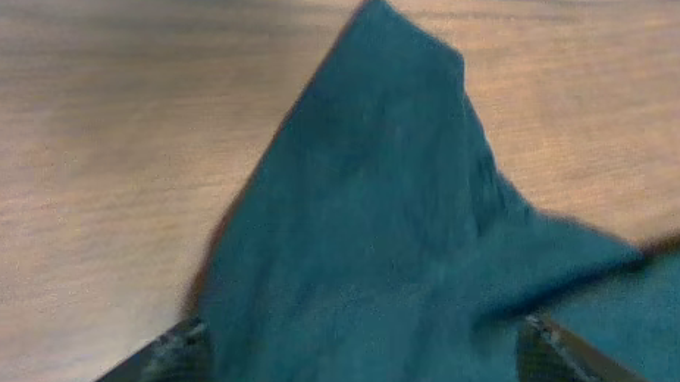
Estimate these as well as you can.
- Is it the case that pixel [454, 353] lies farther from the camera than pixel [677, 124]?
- No.
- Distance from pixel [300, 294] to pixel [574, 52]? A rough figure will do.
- That's roughly 22cm.
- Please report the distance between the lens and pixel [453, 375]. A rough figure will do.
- Approximately 25cm.
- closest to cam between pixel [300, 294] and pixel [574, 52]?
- Pixel [300, 294] is closer.
